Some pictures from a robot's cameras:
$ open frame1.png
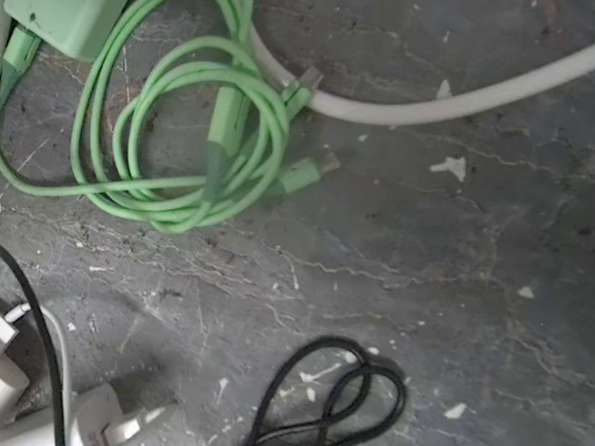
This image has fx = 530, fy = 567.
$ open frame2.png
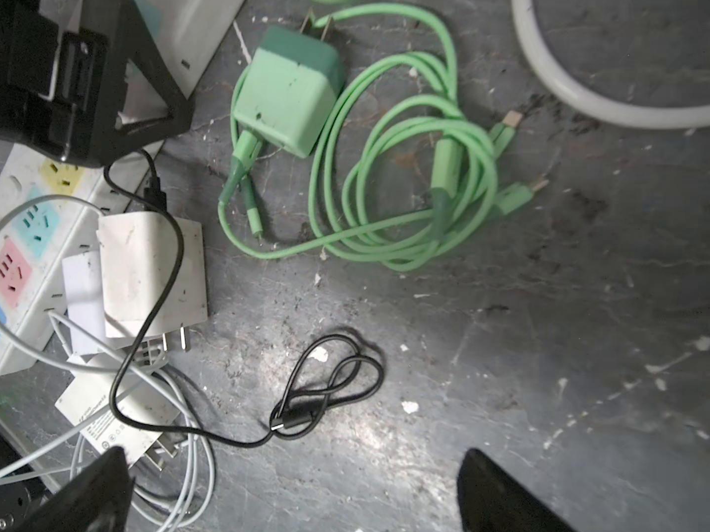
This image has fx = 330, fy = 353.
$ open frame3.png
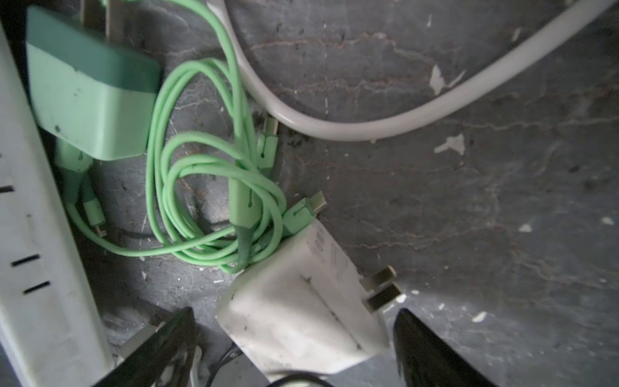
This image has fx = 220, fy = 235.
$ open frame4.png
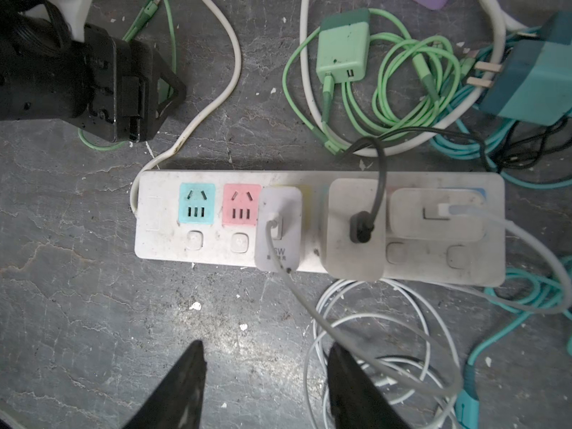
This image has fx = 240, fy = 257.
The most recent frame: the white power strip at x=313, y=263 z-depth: 19.5 centimeters
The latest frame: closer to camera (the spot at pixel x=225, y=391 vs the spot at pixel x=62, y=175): The spot at pixel x=225, y=391
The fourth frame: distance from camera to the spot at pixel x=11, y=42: 12.4 centimeters
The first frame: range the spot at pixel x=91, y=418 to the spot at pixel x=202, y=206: 8.3 centimeters
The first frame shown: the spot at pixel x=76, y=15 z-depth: 18.7 centimeters
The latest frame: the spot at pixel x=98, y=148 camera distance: 25.9 centimeters
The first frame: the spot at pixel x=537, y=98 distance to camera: 22.6 centimeters
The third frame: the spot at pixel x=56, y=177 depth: 11.0 centimeters
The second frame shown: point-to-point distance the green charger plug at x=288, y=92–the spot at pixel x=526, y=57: 10.4 centimeters
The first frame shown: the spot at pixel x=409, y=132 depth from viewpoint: 22.2 centimeters
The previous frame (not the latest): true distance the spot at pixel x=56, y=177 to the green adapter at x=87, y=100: 5.5 centimeters
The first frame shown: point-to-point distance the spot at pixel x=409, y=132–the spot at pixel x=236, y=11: 7.6 centimeters
